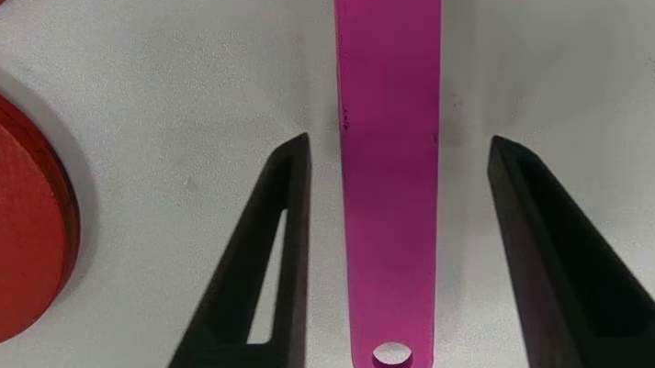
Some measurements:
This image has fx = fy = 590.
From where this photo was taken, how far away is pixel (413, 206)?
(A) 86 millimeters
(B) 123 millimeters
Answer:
B
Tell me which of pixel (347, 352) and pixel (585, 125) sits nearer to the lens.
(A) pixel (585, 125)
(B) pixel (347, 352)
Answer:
A
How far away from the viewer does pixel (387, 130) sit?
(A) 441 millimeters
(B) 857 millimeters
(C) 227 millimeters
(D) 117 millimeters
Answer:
D
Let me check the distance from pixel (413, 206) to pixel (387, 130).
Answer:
17 millimeters
